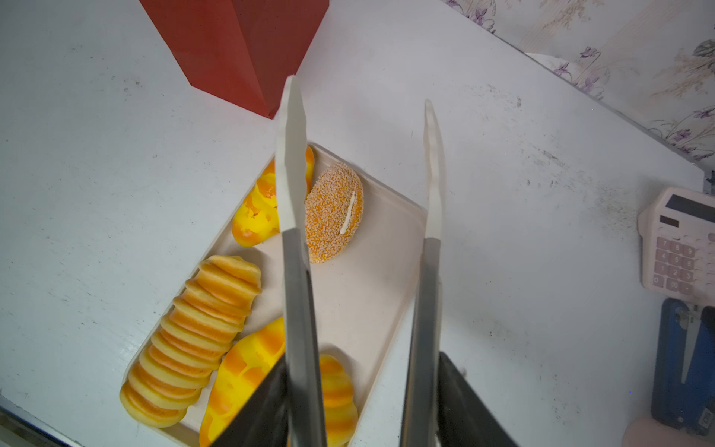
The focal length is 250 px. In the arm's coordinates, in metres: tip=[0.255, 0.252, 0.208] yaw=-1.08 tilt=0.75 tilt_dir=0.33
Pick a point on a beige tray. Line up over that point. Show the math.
Beige tray: at (368, 294)
Going straight down, the gripper lands at: (333, 320)
Offset right in the image ≈ 0.040 m
Offset up in the image ≈ 0.028 m
Image right, in the arm's axes = (cos(yaw), sin(yaw)) = (cos(-1.08), sin(-1.08)) = (0.471, -0.882)
Image up, in the arm's axes = (-sin(yaw), cos(yaw)) = (0.882, 0.471)
Move = offset right · image right + offset up · image up = 0.040 · (0.471, -0.882) + 0.028 · (0.882, 0.471) = (0.044, -0.022) m
Goal = tip + move = (0.255, 0.252) + (0.044, -0.022) = (0.299, 0.230) m
Distance to move = √(0.044² + (-0.022)²) = 0.049 m
Lined up before the move (within 0.02 m)? 0.049 ≥ 0.02, so no
